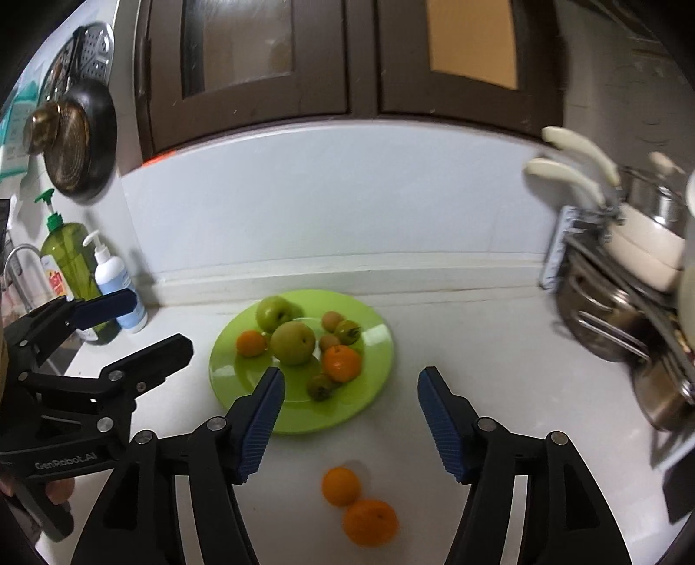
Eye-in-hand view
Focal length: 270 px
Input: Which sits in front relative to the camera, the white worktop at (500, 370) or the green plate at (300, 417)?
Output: green plate
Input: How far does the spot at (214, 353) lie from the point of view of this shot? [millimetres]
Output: 299
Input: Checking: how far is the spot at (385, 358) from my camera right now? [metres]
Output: 0.290
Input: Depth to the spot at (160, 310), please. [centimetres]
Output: 40.3
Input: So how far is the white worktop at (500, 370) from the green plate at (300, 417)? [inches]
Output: 9.5
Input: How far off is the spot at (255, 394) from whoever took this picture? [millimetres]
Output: 95
